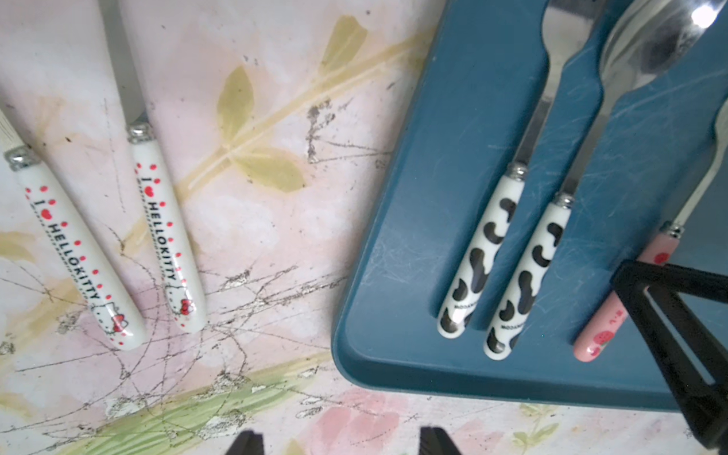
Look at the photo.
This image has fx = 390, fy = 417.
Operator: Taking 8.6 cm as the threshold, is the Hello Kitty fork at pixel (77, 254) beyond it from the camera?
Options: Yes | No
Robot: Yes
Operator: Taking 30 cm as the threshold, is pixel (454, 78) beyond it from the camera?
Options: Yes | No
Robot: No
Operator: Taking 8.3 cm as the threshold, is pixel (39, 217) beyond it from the camera?
Options: No | Yes
Robot: Yes
Operator: Taking 40 cm as the threshold, is pixel (603, 77) beyond it from the camera?
Options: No | Yes
Robot: No
Operator: Taking 8 cm as the threshold, is pixel (284, 302) beyond it from the camera?
Options: Yes | No
Robot: Yes
Operator: Taking 6.7 cm as the threshold, is pixel (253, 178) beyond it from the camera?
Options: No | Yes
Robot: Yes
Operator: How far apart are pixel (284, 302) and the Hello Kitty fork at pixel (77, 254) in real space, point to point?
Options: 14.9 cm | 8.7 cm | 5.1 cm
Robot: 8.7 cm
Operator: Okay, pixel (28, 46) versus pixel (185, 310): which one's closer to the camera?
Options: pixel (28, 46) | pixel (185, 310)
Robot: pixel (28, 46)
